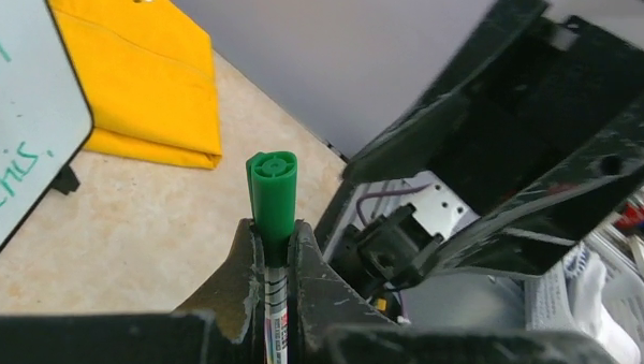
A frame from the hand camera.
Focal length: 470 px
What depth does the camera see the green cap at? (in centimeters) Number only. 11.5
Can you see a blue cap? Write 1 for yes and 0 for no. 0
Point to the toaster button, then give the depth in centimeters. not in view
